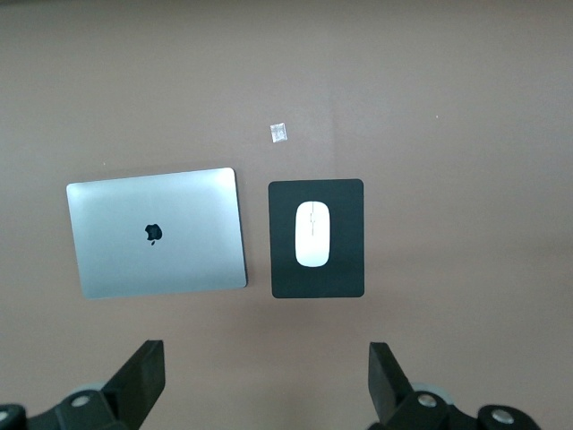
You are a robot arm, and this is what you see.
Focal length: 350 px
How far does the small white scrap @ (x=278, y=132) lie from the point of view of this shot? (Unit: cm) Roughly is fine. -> Estimated at 59 cm.
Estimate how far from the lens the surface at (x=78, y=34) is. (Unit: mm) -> Around 596 mm.
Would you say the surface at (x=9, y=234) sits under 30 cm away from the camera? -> no
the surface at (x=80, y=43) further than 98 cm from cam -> no
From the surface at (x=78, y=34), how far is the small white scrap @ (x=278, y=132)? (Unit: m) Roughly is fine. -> They're about 0.39 m apart.
